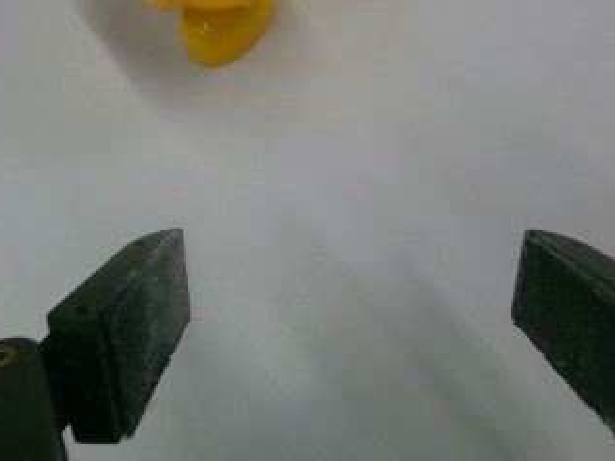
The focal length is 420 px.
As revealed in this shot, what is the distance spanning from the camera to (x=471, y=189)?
0.470 ft

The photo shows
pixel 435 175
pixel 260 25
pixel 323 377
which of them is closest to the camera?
pixel 323 377

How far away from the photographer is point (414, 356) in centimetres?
12.5

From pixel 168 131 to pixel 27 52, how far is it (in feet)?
0.272

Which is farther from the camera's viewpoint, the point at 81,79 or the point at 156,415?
the point at 81,79

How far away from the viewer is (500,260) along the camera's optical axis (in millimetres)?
133

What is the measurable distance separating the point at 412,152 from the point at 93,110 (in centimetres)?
12.8

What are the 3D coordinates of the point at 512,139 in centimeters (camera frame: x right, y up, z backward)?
(7.4, 3.3, -14.9)

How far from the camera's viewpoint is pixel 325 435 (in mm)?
120

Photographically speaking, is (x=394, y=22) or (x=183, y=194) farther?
(x=394, y=22)

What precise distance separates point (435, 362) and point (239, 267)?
69mm

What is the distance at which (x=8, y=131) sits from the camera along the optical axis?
0.171 metres

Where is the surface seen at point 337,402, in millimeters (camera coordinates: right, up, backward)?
(9, -51, -123)

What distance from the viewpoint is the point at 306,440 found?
12.0 cm

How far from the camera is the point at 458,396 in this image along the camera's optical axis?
0.120 meters

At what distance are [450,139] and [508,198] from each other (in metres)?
0.030

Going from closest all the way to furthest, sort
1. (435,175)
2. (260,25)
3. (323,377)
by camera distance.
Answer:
1. (323,377)
2. (435,175)
3. (260,25)

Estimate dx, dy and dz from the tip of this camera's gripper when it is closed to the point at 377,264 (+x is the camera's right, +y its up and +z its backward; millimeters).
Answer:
(11, -2, -24)

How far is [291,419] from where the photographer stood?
0.402ft

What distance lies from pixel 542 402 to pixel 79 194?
17.0 centimetres

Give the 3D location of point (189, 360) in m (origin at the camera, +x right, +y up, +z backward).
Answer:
(-0.037, -0.041, -0.131)

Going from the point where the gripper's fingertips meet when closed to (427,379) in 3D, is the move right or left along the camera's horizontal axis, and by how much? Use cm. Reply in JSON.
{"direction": "right", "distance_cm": 2.4}

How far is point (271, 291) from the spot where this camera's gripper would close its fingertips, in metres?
0.036

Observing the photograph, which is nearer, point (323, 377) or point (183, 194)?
point (323, 377)

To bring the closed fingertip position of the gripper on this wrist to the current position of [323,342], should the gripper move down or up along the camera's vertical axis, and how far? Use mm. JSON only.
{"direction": "down", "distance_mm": 26}

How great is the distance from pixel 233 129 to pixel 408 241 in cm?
7.8

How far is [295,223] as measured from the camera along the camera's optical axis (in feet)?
0.473
